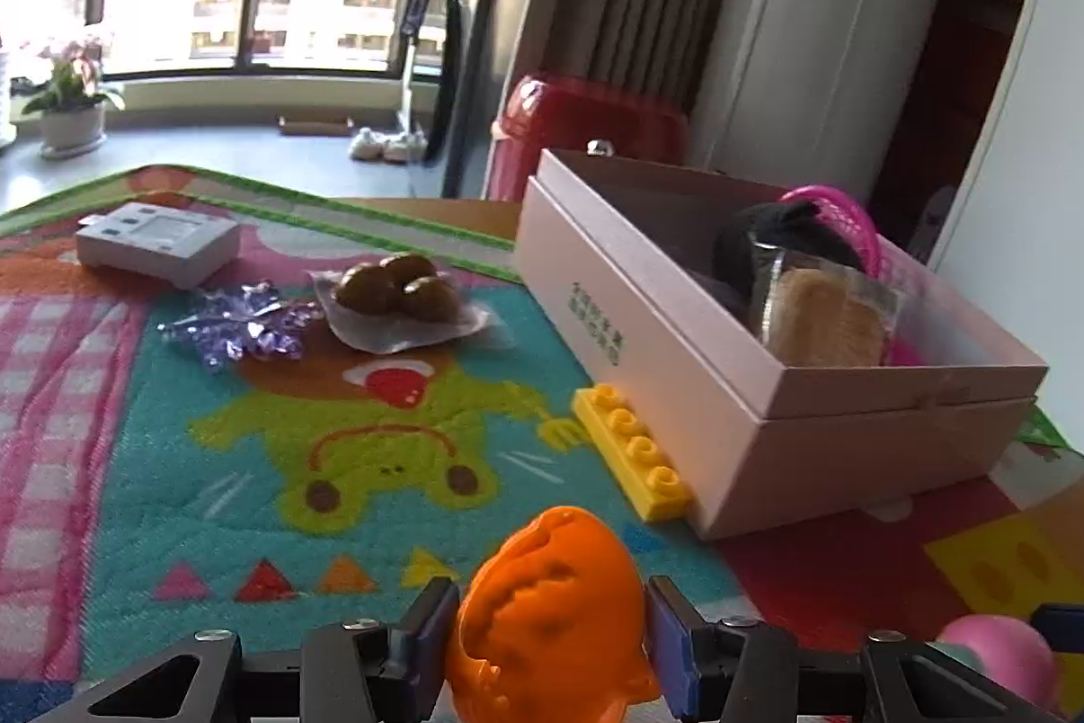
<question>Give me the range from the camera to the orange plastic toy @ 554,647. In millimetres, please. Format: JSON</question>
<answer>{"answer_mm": 120}</answer>
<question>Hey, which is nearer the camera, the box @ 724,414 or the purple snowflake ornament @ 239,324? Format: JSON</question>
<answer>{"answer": "box"}</answer>
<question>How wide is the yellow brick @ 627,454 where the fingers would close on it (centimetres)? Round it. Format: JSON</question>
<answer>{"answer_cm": 2}</answer>
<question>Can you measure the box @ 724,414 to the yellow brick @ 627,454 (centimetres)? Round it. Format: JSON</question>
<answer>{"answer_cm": 4}</answer>
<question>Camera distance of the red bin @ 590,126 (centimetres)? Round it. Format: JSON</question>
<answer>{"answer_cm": 79}</answer>
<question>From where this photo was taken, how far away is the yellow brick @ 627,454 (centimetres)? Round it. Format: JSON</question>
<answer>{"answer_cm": 23}</answer>
